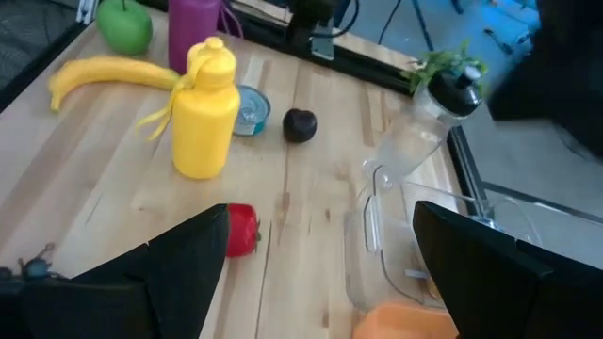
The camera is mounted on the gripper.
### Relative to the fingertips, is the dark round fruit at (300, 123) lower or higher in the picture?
higher

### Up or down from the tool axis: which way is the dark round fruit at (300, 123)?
down

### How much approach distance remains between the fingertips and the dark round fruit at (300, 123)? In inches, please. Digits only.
15.1

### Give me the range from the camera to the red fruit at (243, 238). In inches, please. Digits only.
13.3

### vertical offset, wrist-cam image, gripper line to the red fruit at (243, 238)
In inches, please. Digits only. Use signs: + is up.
-5.4

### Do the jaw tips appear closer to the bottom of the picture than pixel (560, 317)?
no

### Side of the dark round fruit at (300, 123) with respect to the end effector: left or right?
left

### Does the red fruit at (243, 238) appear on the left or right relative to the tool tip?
left

